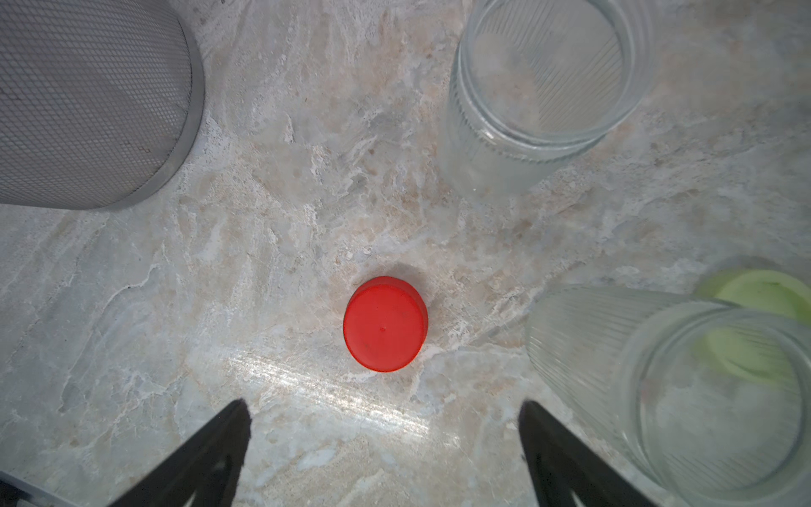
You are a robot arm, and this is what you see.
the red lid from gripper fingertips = 13 cm
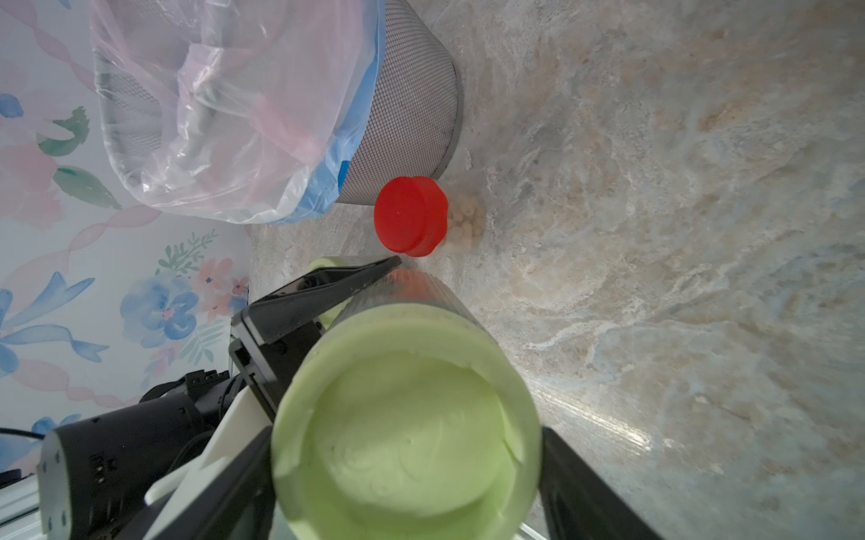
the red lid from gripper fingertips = 20 cm
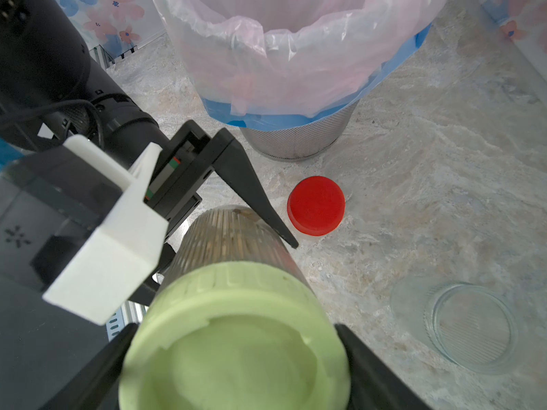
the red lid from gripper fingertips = 22 cm
